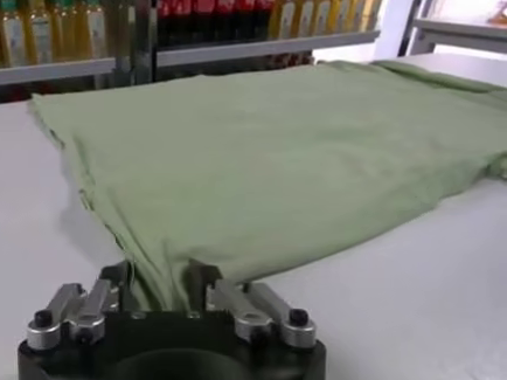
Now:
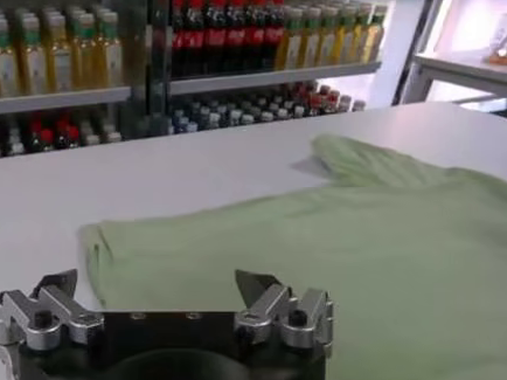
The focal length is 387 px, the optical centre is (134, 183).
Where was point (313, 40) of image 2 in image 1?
[308, 7]
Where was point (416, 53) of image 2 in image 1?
[416, 20]
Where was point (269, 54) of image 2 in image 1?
[261, 22]
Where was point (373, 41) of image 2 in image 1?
[371, 8]
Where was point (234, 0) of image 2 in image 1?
out of view
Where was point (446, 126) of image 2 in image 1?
[454, 75]
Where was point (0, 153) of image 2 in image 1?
out of view
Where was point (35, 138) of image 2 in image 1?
hidden
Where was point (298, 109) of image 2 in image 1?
hidden
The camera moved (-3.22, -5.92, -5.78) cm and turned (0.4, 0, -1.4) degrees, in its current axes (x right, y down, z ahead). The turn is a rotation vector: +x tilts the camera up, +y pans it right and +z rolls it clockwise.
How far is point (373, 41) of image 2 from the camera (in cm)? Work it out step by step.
In image 1: (371, 8)
Lens distortion: small
Without the rotation = (371, 8) rotated by (-0.4, 0, 1.4) degrees = (374, 17)
Shift in y = 17 − 41 = -24 px
Pixels from centre = 17 − 183 = -166 px
Depth = (focal length × move down − pixels from centre × move ahead) / shift = (387 × (-5.92) − (-166) × (-5.78)) / (-24) = (-2291.04 − 959.48) / (-24) = -3250.52 / (-24) = 135.4 cm
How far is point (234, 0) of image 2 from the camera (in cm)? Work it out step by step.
In image 1: out of view, so can't triangulate
Depth ≈ 116.0 cm
